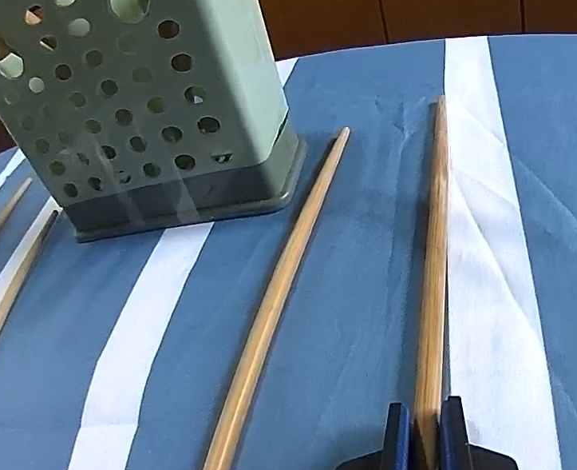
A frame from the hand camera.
[request] The spot at (466, 176) or the spot at (528, 223): which one is farther away from the camera?
[reply] spot at (466, 176)
[request] The spot at (46, 230) or the spot at (147, 362): which one is farther away from the camera?
[reply] spot at (46, 230)
[request] The spot at (381, 381) or the spot at (531, 180): which one is farther away from the camera?
[reply] spot at (531, 180)
[request] How far from the camera would you say the spot at (33, 350) is? In meters, please. Leave out the unit.
[reply] 0.206
